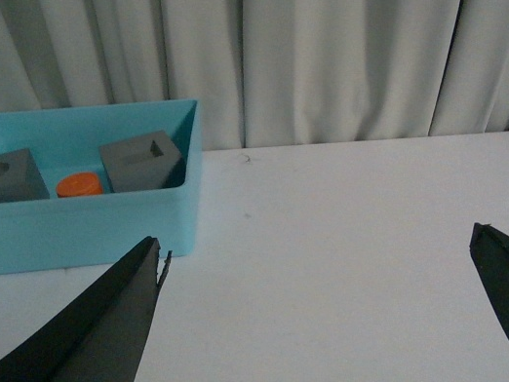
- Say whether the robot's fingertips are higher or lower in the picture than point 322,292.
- The robot's fingertips are higher in the picture.
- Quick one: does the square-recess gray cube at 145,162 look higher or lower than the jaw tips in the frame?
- The square-recess gray cube at 145,162 is higher in the frame.
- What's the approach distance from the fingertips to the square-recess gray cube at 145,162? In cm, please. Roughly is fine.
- That'd be 33 centimeters.
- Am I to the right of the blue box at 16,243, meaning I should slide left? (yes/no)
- Yes
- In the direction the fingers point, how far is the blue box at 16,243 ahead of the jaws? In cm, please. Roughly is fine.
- It's 23 centimeters.
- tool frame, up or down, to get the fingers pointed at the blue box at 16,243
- Move the gripper down.
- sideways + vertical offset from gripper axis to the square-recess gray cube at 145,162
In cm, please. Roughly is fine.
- It's 16 centimeters left and 18 centimeters down.
